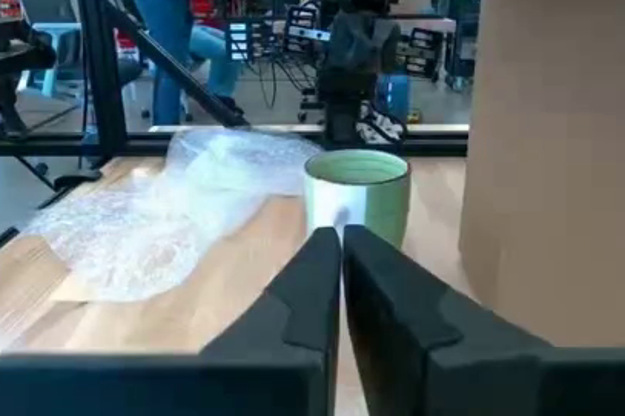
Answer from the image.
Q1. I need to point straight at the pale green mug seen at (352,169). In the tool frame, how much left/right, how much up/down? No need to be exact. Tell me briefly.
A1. Shift 4 centimeters to the right and 11 centimeters down.

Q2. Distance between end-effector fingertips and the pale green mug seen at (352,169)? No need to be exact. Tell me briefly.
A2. The pale green mug seen at (352,169) is 37 centimeters away.

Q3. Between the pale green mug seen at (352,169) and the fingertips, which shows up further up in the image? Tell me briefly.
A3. The pale green mug seen at (352,169) is further up in the image.

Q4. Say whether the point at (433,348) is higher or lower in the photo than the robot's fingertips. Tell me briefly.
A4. The point at (433,348) is lower in the photo.

